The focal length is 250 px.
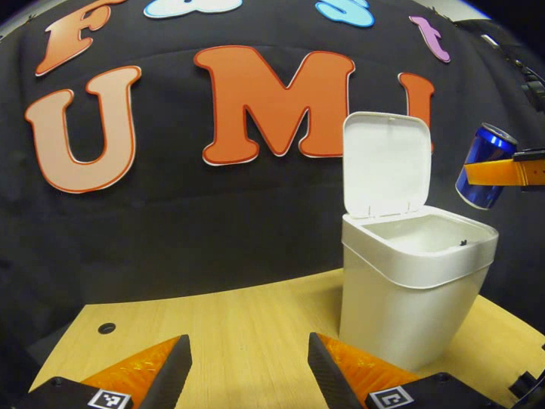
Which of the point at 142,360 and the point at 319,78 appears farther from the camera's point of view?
the point at 319,78

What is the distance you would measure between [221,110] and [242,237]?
32.8cm

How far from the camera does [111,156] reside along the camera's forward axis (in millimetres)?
417

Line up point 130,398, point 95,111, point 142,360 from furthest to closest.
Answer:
point 95,111, point 142,360, point 130,398

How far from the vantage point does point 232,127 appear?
0.477 metres

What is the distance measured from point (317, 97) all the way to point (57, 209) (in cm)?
67.3

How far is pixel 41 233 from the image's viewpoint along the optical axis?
0.394 meters

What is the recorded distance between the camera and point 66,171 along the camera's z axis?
38.7 cm

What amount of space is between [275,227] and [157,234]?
0.921 feet

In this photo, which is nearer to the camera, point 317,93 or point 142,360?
point 142,360

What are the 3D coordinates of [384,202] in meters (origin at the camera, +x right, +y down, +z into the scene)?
(0.208, -0.008, 0.418)

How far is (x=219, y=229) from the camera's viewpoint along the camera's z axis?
0.547 meters

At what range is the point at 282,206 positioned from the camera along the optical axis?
1.889ft

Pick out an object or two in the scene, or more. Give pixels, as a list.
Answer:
- open bin (413,289)

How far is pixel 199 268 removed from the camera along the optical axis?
1.820 feet

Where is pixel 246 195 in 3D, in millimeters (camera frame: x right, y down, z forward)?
(-57, -24, 539)

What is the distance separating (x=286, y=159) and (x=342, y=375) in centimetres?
51.2

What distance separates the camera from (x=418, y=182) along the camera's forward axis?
42.4cm
